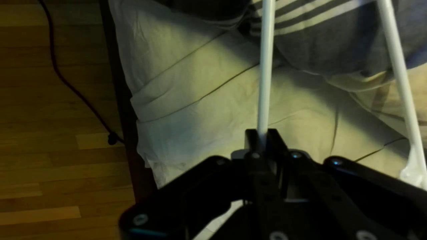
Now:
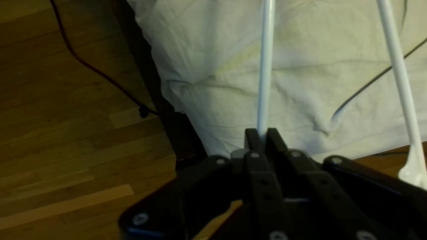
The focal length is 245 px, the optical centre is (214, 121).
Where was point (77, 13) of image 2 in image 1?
[71, 37]
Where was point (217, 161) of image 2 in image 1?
on the gripper
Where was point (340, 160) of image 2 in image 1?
on the gripper
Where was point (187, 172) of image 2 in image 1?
on the gripper
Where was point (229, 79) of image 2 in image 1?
hidden
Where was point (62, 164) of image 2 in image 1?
[11, 174]
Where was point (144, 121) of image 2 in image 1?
[110, 147]
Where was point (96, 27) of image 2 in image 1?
[86, 53]
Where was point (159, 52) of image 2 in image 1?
[142, 131]
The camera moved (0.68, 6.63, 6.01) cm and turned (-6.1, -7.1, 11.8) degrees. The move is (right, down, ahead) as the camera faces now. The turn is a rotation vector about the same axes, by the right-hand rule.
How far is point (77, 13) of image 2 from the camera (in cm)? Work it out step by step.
Match in image 1: (71, 37)
Lens distortion: small
Without the rotation = (71, 37) rotated by (6.1, 7.1, -11.8) degrees = (89, 41)
Shift in y = 41 - 13 = 28 px
Pixels from centre = 41 - 121 = -80 px
Depth = (focal length * move down - pixels from centre * move ahead) / shift = (245 * 6.63 - (-80) * 6.01) / 28 = (1624.35 - (-480.8)) / 28 = 2105.15 / 28 = 75.2 cm
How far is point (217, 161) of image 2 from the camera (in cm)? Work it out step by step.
Match in image 1: it moves with the camera, so can't triangulate
Estimated depth ≈ 11.9 cm
